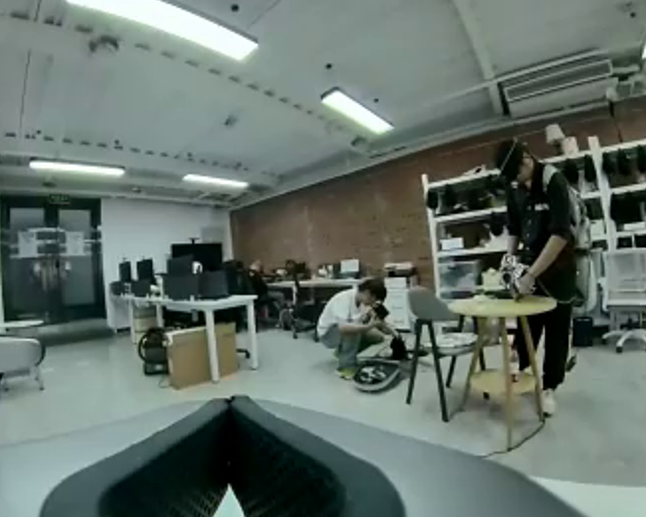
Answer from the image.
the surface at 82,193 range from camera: 374 cm
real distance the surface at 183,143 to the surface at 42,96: 200 cm
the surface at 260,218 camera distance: 630 cm
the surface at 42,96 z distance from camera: 179 cm
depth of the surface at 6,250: 312 cm
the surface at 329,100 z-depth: 262 cm
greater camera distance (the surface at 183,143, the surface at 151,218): the surface at 151,218
